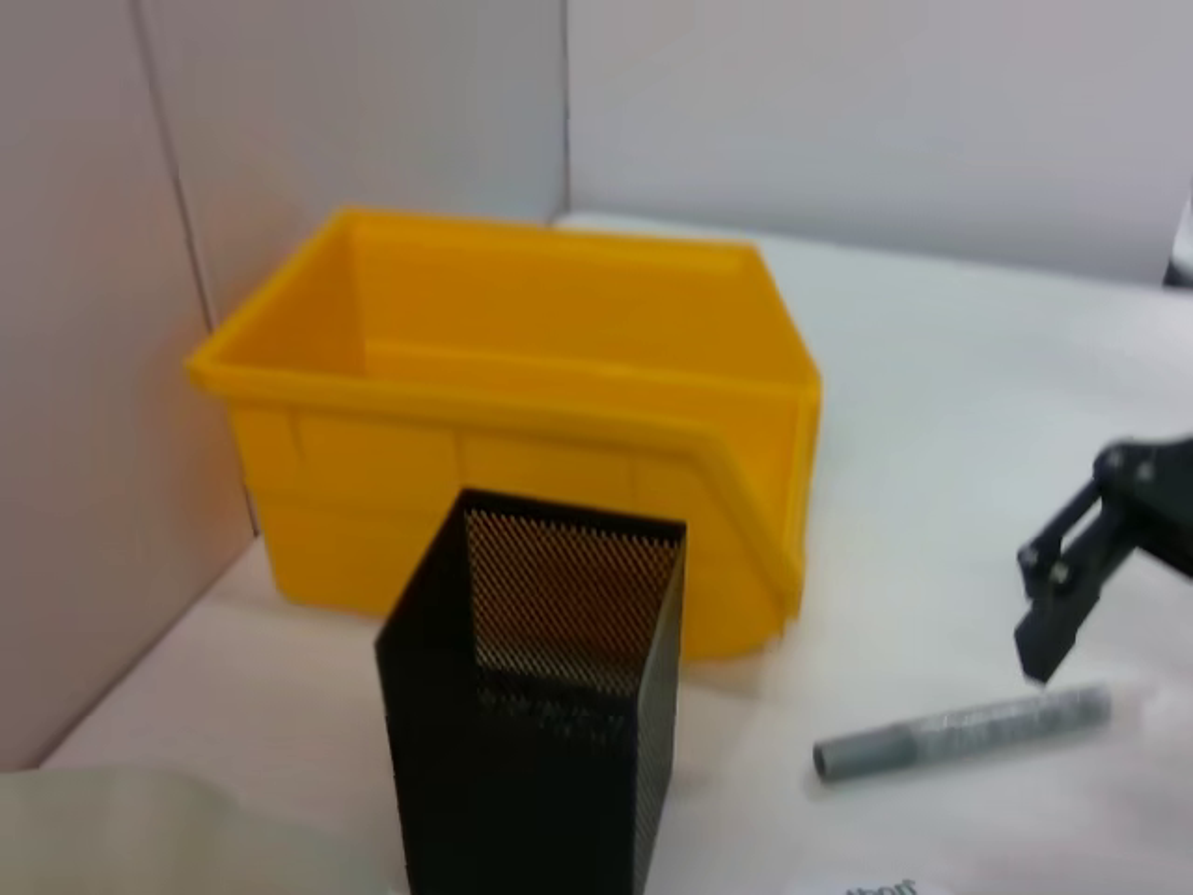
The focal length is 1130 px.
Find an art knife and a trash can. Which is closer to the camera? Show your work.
Art knife: pixel (960, 731), depth ≈ 40.6 cm
Trash can: pixel (541, 383), depth ≈ 52.2 cm
Compare the depths: 40.6 < 52.2
Closer: art knife
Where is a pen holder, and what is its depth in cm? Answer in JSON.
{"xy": [537, 700], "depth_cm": 29.5}
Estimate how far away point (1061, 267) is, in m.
0.76
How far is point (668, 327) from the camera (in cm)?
49.4
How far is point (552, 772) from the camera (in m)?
0.31
